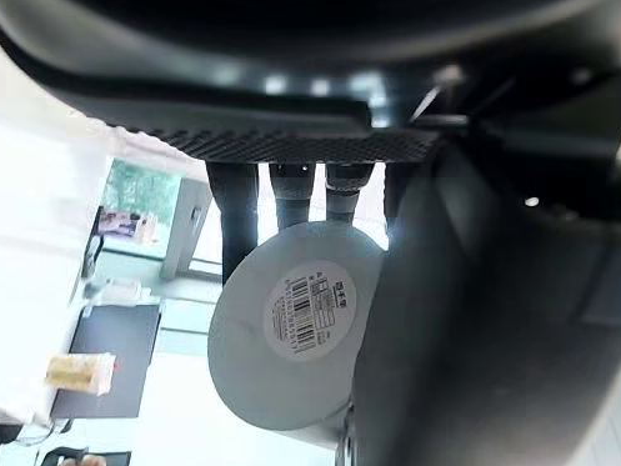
From the camera's viewpoint, is the barcode sticker at [311, 307] closer in than the spot at pixel [599, 51]?
No.
From the camera's viewpoint, is the spot at pixel [209, 139] closer in than the spot at pixel [133, 6]?
No.
From the camera's viewpoint, is the spot at pixel [330, 336] closer in than the spot at pixel [604, 56]?
No.
From the camera's viewpoint, is the spot at pixel [138, 362] closer in than the spot at pixel [487, 422]?
No.
Compute the norm of the vector from the barcode sticker at [311, 307] to the spot at pixel [133, 6]. Measure in cm.
8.8 cm.
